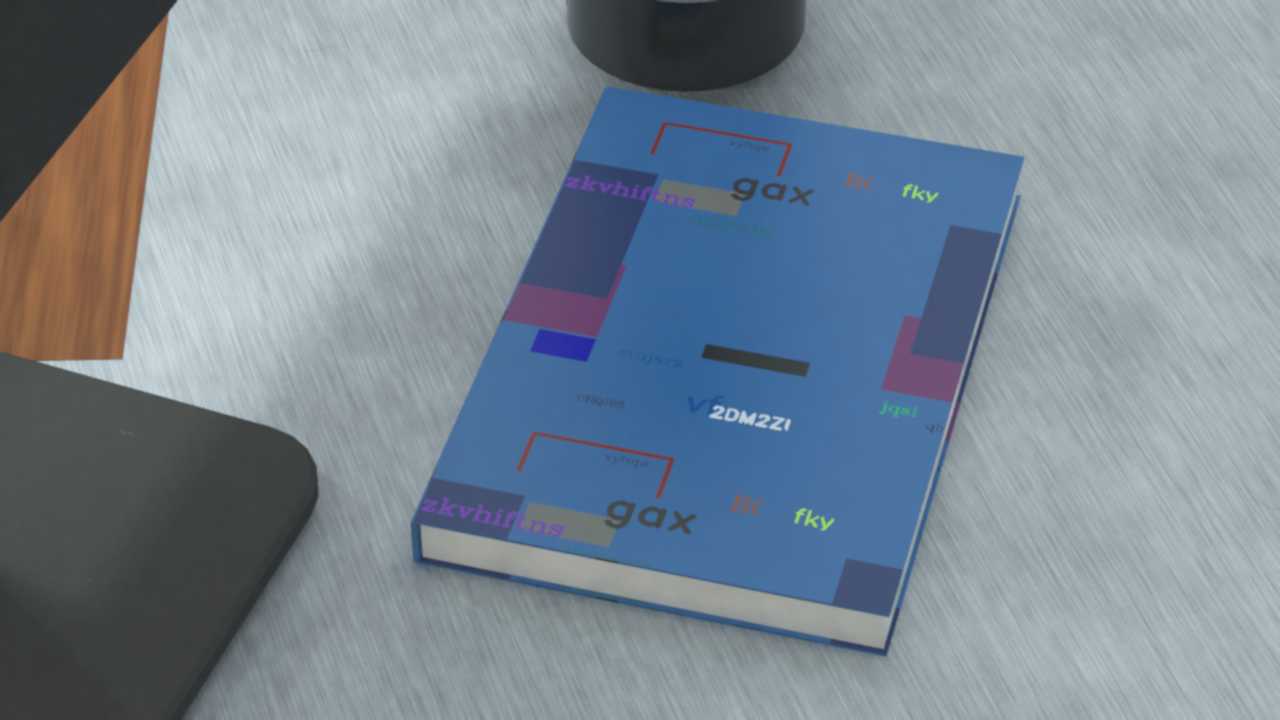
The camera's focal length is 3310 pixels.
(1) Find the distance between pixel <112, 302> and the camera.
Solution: 1105 millimetres
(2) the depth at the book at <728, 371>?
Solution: 1053 millimetres
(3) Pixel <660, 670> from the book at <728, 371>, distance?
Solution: 113 millimetres
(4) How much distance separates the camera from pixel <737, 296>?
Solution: 1079 millimetres
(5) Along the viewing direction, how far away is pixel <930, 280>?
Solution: 1084 millimetres
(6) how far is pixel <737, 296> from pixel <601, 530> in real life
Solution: 113 millimetres
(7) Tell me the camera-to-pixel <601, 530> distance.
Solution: 1003 millimetres
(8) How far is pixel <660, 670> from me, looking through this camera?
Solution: 987 millimetres
